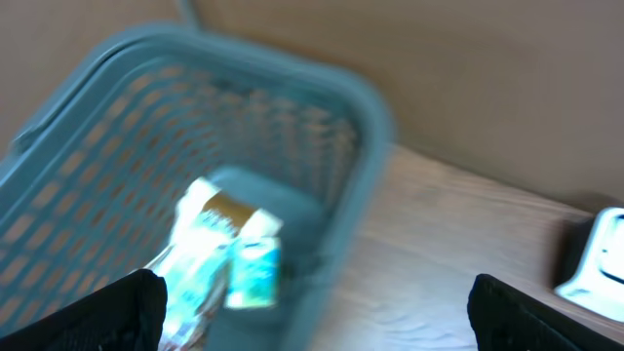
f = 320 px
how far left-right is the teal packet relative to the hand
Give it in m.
0.063 m left
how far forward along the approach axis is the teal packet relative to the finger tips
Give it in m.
0.212 m
